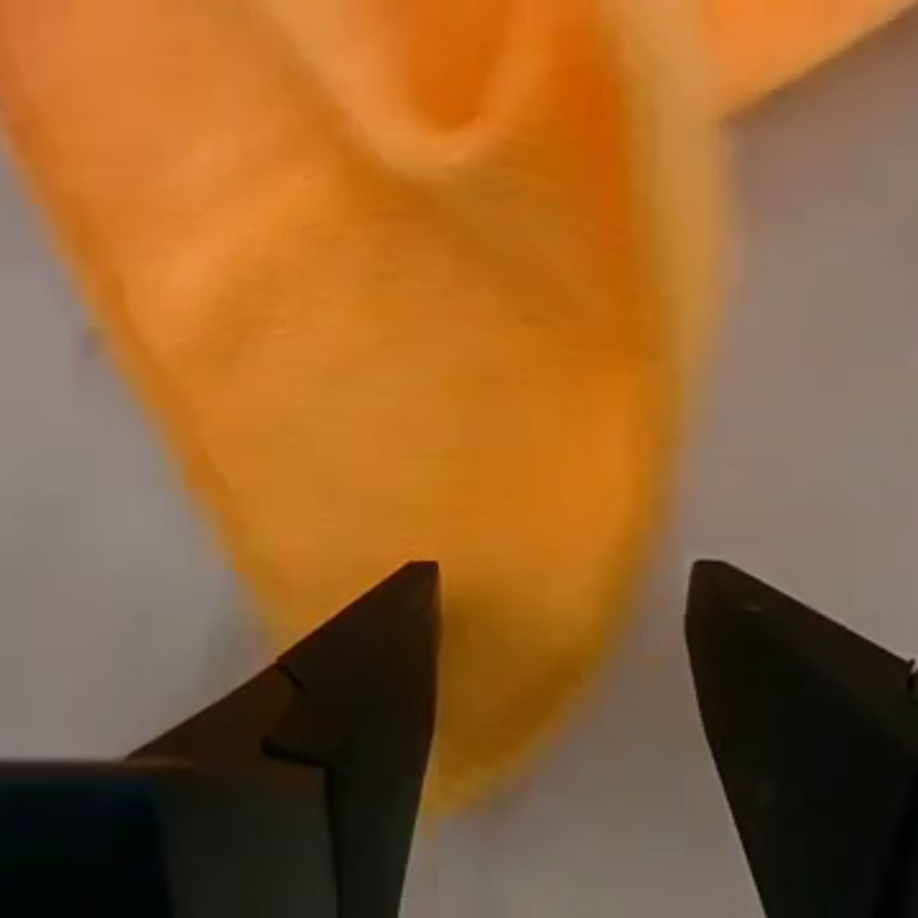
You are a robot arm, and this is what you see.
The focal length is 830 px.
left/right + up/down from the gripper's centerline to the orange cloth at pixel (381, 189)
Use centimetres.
Left: 2.6 centimetres, up: 5.2 centimetres
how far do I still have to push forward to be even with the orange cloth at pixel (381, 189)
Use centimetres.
3.2 centimetres
